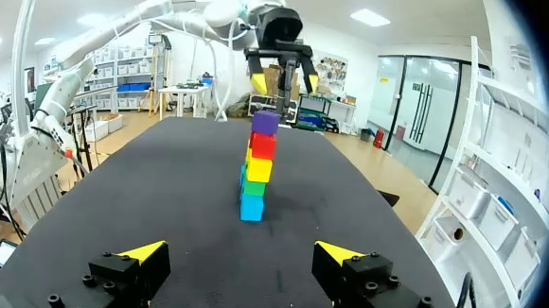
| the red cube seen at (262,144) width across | 3 cm. |
